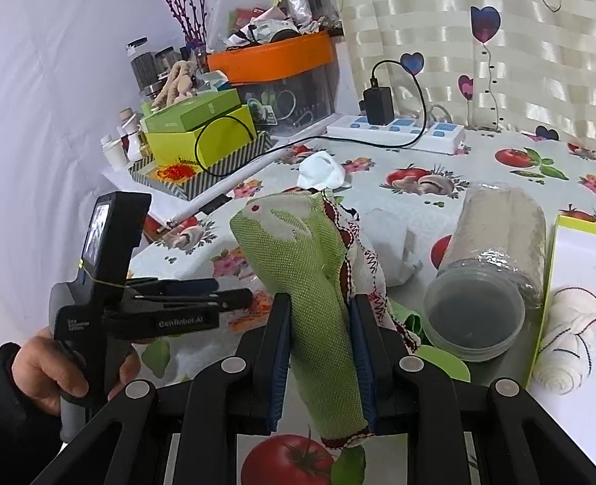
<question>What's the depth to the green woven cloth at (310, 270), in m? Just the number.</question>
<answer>0.119</answer>
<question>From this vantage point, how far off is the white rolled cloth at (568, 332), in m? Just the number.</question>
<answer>0.142</answer>
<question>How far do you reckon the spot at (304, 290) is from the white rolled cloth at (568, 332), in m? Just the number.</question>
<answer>0.175</answer>
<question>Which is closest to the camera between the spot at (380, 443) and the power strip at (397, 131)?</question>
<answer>spot at (380, 443)</answer>
